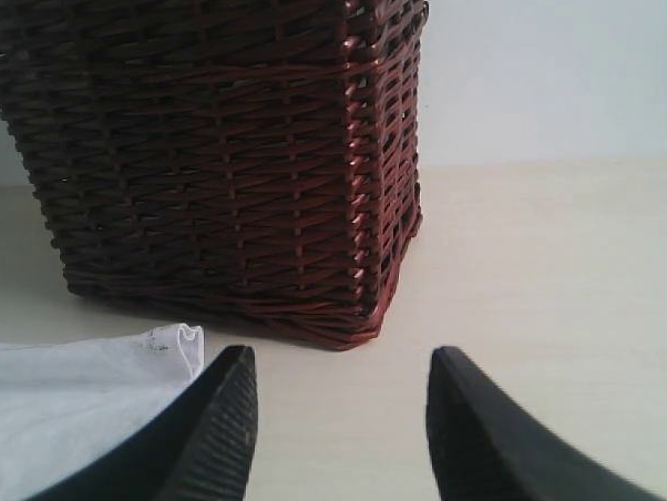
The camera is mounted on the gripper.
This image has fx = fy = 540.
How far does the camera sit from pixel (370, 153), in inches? About 13.5 inches.
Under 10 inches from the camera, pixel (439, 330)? No.
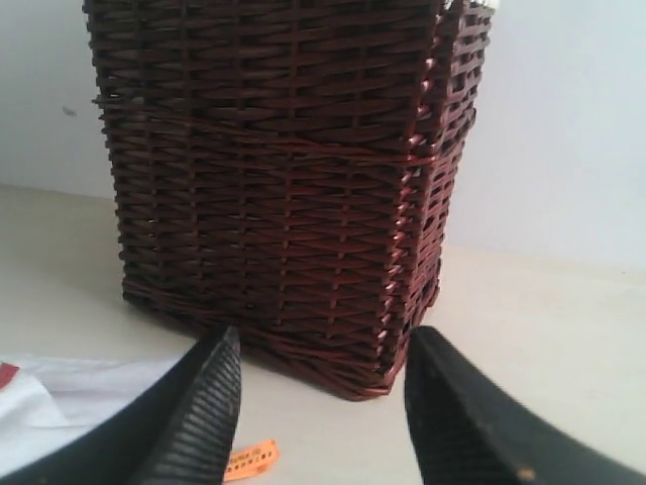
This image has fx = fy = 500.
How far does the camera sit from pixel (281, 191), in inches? About 14.5 inches.
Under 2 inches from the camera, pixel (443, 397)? No.
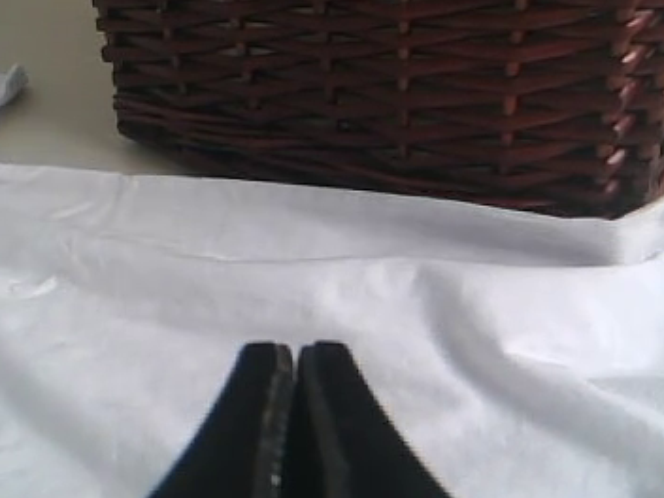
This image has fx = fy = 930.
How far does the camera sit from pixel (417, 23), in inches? About 13.9 inches.
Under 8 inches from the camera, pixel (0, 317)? No.
